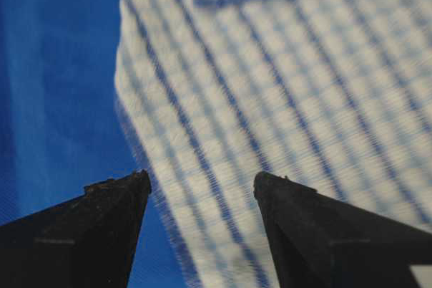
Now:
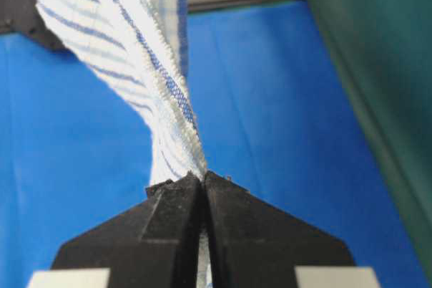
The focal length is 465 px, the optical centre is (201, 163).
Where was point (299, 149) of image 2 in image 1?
out of view
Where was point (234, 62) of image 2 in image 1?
out of view
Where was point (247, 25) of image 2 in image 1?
out of view
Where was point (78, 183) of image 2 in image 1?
out of view
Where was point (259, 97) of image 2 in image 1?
out of view
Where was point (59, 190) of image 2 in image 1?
out of view
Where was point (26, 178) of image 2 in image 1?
out of view
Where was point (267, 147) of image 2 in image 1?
out of view
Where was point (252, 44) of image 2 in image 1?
out of view
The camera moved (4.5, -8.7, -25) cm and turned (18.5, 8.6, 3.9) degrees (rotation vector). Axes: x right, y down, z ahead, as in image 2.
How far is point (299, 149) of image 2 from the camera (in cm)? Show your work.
Same point in image 1: out of view, so can't triangulate
Depth: about 42.6 cm
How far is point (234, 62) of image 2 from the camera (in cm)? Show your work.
Same point in image 1: out of view, so can't triangulate
Depth: about 44.7 cm
